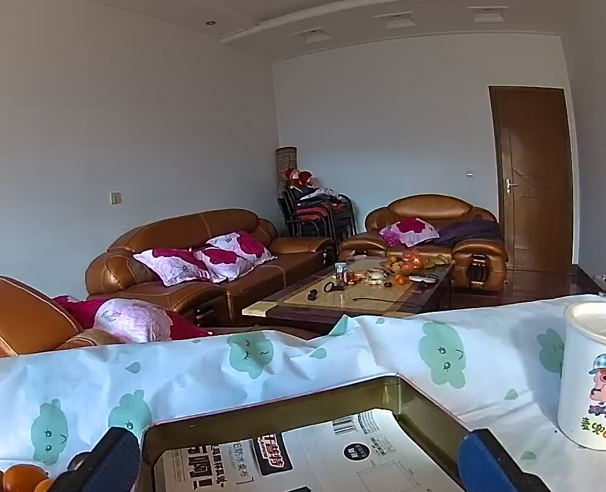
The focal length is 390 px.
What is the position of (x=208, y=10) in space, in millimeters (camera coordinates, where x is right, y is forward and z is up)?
(-882, 3198, 2348)

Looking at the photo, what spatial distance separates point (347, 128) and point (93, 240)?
3.165m

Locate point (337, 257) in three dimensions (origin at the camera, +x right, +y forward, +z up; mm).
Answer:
(350, 3884, -118)

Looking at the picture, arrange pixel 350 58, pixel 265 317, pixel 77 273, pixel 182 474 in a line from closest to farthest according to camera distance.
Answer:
pixel 182 474
pixel 265 317
pixel 77 273
pixel 350 58

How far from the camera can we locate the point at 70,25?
2.281 metres

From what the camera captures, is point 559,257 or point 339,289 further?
point 559,257

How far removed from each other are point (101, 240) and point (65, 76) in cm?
132.7

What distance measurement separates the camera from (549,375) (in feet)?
0.955

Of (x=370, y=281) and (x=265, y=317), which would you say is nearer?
(x=265, y=317)

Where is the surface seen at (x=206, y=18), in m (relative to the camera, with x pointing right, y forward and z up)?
(-0.926, 3.345, 2.345)

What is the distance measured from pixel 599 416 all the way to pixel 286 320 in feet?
4.843

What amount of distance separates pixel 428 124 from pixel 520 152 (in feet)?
3.612

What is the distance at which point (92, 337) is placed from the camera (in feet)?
3.490

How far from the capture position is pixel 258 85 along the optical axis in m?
4.553

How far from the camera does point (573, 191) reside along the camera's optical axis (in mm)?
3583

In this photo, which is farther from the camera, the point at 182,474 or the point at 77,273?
the point at 77,273

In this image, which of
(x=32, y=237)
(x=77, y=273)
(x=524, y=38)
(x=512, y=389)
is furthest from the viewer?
(x=524, y=38)

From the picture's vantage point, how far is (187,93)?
3.483 metres

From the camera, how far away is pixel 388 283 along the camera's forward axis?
1.983 metres

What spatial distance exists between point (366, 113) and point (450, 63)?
47.02 inches

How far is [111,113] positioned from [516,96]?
13.315ft

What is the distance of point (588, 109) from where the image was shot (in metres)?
2.978

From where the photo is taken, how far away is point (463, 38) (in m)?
3.817
